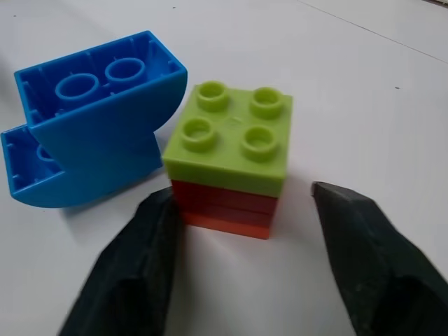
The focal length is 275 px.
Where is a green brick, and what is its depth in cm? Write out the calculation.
Position in the image: (231, 136)
Opposite edges: (177, 126), (288, 144)
Size in the image = sqrt((288 - 177)^2 + (144 - 126)^2) = 112 px
Actual size ≈ 3.1 cm
Distance = focal length * actual size / size in the image = 275 * 3.1 / 112 = 7.6 cm
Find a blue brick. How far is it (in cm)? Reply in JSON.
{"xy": [91, 139], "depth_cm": 8.4}
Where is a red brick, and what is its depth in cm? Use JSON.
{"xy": [224, 204], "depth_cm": 8.3}
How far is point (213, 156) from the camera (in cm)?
7.2
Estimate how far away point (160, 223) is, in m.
0.077
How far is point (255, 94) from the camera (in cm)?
8.4
